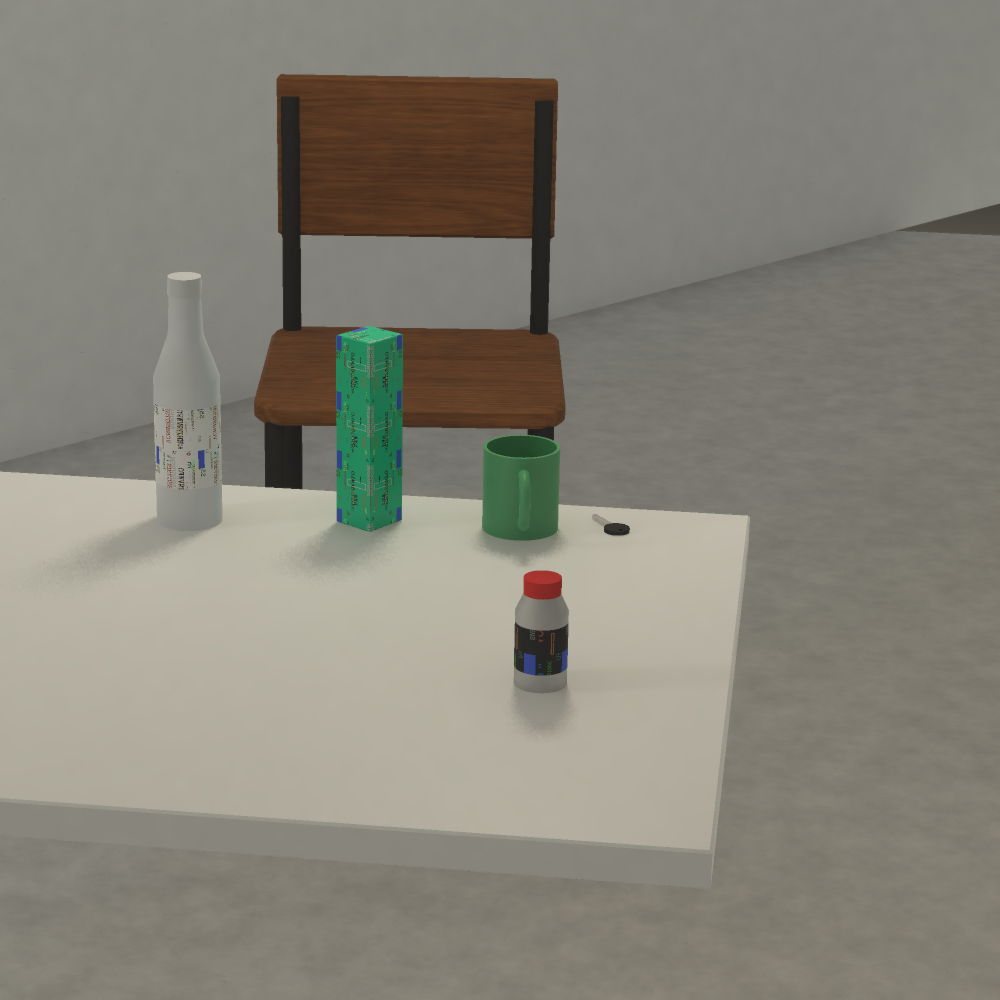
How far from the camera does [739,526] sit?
7.962ft

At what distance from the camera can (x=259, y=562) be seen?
7.601 ft

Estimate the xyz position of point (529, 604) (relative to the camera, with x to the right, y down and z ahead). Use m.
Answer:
(0.023, 0.081, 2.040)

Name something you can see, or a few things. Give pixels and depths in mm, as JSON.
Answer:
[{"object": "bottle", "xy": [187, 416], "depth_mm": 2353}, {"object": "mug", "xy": [520, 487], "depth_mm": 2334}]

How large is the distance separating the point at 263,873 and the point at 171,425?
1116mm

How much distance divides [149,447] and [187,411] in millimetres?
2620

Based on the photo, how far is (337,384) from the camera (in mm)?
2374

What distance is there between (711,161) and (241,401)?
1.46 m

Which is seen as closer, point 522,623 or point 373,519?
point 522,623

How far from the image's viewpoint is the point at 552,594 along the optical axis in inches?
80.21

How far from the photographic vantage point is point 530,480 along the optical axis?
7.752ft

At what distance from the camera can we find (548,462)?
7.763 feet

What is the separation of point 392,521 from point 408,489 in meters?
2.33

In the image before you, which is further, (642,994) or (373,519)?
(642,994)

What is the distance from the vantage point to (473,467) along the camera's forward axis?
15.967 ft

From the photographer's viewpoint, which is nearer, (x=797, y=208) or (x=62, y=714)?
(x=62, y=714)

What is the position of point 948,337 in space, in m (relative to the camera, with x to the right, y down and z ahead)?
(0.984, -0.357, 5.765)

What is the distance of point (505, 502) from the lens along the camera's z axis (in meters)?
2.37
